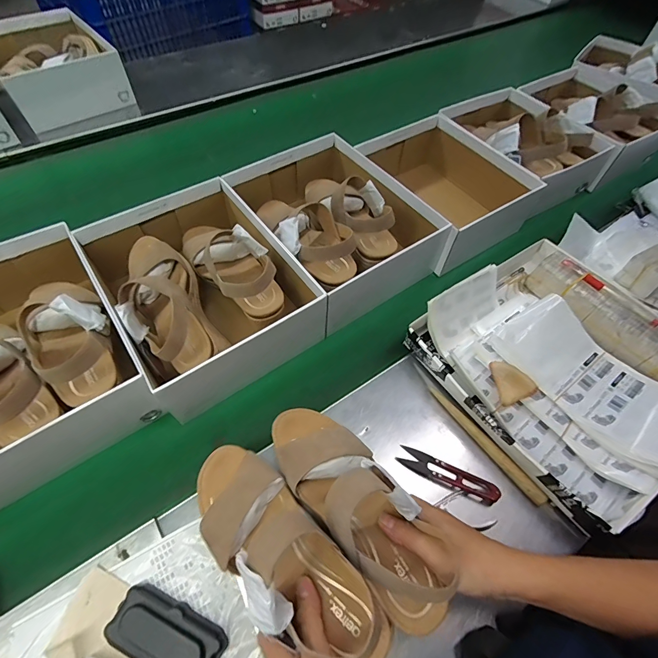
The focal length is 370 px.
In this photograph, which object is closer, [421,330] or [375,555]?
[375,555]

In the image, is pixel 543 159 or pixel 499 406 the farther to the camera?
pixel 543 159

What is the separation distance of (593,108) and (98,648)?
1.09 metres

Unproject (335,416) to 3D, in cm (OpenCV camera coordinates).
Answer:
(0.9, 11.4, 48.0)

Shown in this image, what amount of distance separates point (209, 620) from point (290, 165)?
657 mm

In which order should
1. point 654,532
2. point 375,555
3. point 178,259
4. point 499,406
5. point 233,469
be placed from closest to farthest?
point 375,555 → point 233,469 → point 499,406 → point 178,259 → point 654,532

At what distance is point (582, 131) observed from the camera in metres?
0.69

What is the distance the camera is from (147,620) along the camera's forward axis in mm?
340

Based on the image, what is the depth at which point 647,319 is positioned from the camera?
517mm

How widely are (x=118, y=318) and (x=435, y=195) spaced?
68.6 cm

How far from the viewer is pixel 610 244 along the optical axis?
2.114 ft

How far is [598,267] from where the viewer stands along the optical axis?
2.094 ft

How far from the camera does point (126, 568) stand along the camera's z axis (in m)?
0.38

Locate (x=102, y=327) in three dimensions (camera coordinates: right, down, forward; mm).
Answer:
(-273, -2, 441)

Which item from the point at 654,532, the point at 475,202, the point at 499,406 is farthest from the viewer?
the point at 654,532

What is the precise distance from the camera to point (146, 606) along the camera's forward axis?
349mm

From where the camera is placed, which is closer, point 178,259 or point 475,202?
point 178,259

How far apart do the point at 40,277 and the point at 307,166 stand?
491 mm

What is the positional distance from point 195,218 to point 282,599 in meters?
0.64

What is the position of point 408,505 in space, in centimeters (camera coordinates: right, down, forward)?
(7.1, 15.7, 32.7)

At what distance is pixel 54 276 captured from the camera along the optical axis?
1.835ft

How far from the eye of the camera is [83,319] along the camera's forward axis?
0.43 m

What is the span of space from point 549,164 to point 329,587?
2.514 feet
